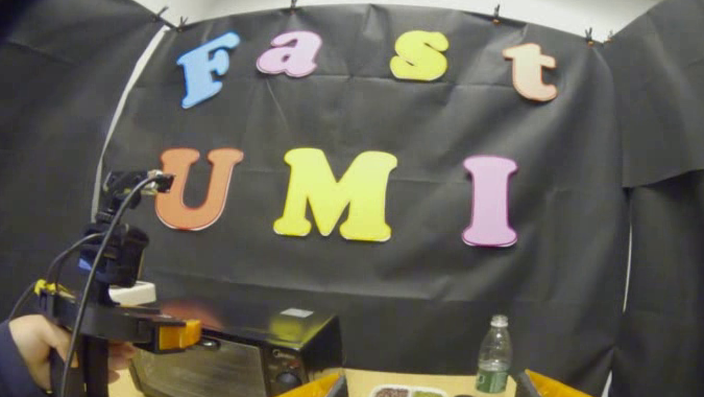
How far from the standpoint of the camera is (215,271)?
3.131ft

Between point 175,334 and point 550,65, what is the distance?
4.537 ft

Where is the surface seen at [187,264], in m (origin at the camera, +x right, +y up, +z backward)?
(-0.540, -0.210, -0.961)

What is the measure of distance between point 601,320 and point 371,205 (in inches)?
30.26

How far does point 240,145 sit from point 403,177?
548mm

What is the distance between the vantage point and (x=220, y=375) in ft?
1.310

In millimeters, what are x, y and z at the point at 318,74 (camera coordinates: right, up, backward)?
(-142, 508, -1139)

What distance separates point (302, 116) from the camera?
1.094m

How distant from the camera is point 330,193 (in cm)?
100.0

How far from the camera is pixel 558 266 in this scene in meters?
0.780

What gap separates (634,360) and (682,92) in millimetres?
862

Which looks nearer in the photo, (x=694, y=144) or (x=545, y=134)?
(x=694, y=144)

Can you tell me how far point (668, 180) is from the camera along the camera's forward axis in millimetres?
570

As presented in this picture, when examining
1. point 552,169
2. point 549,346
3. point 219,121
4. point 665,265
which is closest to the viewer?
point 665,265

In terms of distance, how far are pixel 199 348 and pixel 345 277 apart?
0.557 metres

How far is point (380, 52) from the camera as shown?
1135mm

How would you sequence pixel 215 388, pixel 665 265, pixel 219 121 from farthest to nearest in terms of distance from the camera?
pixel 219 121, pixel 665 265, pixel 215 388

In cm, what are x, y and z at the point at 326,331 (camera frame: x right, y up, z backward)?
(-5.0, -24.6, -51.6)

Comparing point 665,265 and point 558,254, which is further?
point 558,254

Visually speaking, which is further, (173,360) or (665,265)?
(665,265)

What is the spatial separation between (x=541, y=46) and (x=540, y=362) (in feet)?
4.250

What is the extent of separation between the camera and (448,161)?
3.187 feet

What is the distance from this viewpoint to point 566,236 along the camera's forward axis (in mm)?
796
